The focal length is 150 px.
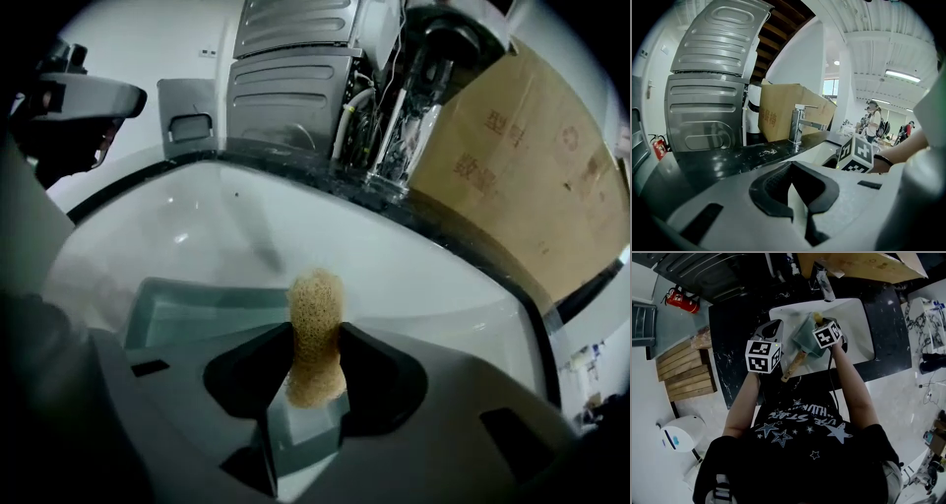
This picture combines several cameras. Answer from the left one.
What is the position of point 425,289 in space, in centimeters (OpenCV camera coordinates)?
(11.2, 3.9, 13.2)

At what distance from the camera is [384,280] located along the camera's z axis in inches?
5.84

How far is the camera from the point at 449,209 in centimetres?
15.9

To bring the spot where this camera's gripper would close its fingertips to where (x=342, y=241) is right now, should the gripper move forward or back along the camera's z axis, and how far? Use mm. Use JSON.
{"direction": "forward", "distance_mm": 41}

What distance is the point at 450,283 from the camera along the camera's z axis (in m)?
0.115

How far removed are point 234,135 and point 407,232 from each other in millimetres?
748

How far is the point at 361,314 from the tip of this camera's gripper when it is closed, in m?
0.100

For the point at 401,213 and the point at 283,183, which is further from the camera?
the point at 283,183

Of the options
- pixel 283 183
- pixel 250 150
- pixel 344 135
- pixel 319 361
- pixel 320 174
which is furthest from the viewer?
pixel 344 135

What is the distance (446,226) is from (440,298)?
0.075m

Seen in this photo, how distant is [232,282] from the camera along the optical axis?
6.65 inches

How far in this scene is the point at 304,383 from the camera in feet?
0.307

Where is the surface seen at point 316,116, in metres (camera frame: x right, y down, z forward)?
(-0.002, -0.407, 0.360)

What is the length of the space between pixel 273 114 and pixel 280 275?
547mm

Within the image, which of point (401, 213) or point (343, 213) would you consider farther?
point (343, 213)

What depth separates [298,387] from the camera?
3.71 inches

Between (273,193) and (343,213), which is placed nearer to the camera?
(343,213)

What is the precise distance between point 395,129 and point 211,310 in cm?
26.0

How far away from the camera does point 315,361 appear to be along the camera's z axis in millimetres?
93

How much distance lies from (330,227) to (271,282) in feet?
0.358

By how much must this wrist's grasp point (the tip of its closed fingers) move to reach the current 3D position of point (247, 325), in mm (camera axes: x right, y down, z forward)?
(-67, 27, 34)

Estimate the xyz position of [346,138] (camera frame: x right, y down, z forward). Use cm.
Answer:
(9.0, -35.1, 39.4)

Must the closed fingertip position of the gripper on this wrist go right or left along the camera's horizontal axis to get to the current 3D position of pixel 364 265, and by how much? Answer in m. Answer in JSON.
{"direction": "right", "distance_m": 0.057}

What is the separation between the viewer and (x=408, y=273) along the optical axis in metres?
0.133

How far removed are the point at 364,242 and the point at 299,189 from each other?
81 millimetres

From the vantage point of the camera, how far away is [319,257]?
0.170m

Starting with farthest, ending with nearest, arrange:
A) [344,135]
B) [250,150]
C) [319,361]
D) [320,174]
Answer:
[344,135], [250,150], [320,174], [319,361]
